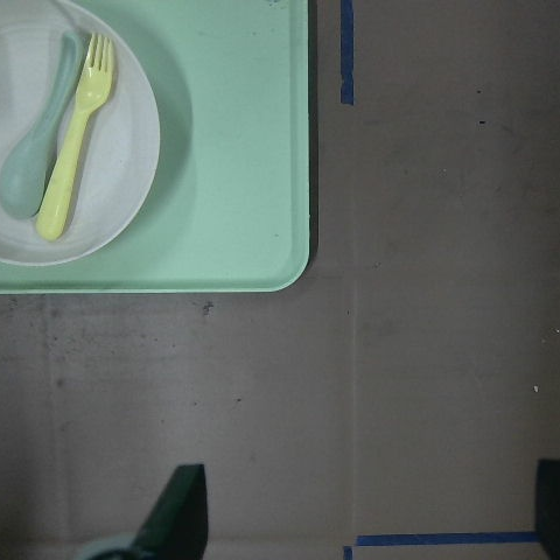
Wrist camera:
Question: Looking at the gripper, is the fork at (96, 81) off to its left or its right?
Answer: Left for the fork at (96, 81).

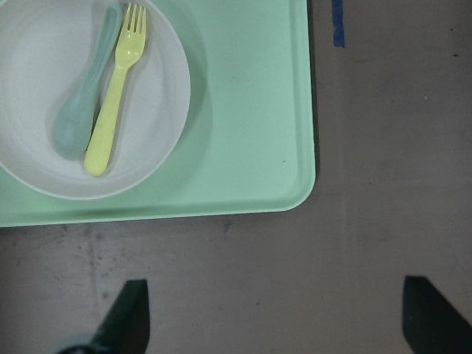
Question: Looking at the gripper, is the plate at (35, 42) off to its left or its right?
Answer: Left for the plate at (35, 42).

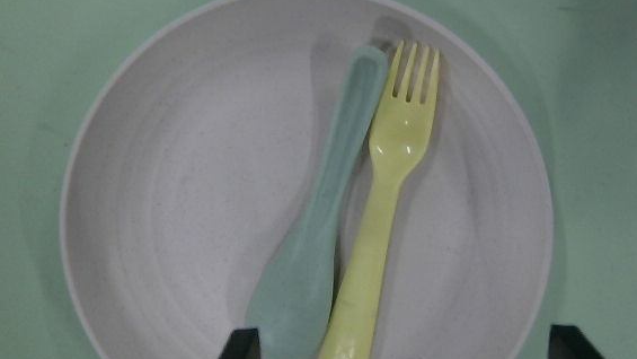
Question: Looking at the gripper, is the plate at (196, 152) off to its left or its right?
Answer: Left for the plate at (196, 152).

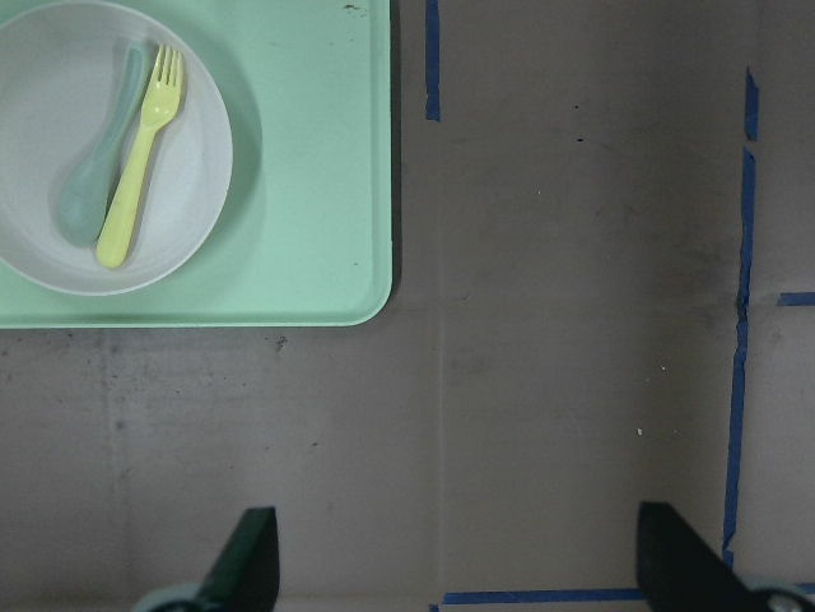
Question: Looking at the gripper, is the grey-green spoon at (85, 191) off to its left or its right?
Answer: Left for the grey-green spoon at (85, 191).

